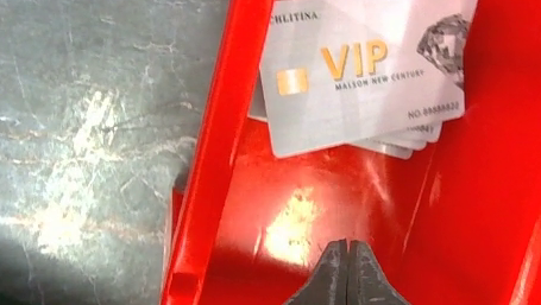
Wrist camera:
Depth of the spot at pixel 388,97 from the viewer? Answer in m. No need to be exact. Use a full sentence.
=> The spot at pixel 388,97 has a depth from the camera of 0.20 metres.
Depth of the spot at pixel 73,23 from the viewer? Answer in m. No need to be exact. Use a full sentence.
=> The spot at pixel 73,23 has a depth from the camera of 0.20 metres.
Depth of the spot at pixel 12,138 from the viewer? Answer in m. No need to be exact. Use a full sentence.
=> The spot at pixel 12,138 has a depth from the camera of 0.20 metres.
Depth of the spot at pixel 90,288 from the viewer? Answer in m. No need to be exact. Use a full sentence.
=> The spot at pixel 90,288 has a depth from the camera of 0.22 metres.
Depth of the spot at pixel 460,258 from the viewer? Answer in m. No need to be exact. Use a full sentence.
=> The spot at pixel 460,258 has a depth from the camera of 0.20 metres.
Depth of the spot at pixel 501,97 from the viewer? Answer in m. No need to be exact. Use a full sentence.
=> The spot at pixel 501,97 has a depth from the camera of 0.19 metres.
